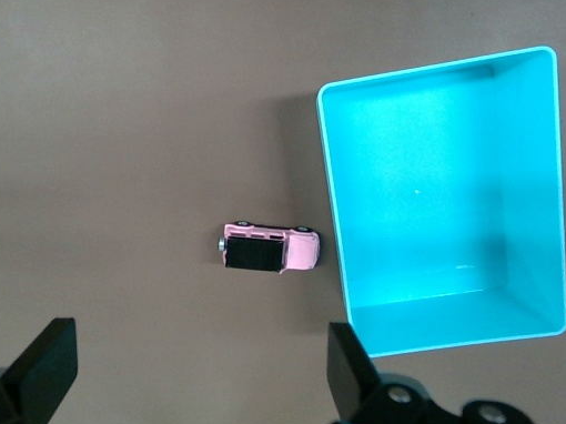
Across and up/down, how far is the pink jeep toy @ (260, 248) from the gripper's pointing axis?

Right 4.6 cm and down 7.6 cm

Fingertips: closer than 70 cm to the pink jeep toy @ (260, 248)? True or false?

True

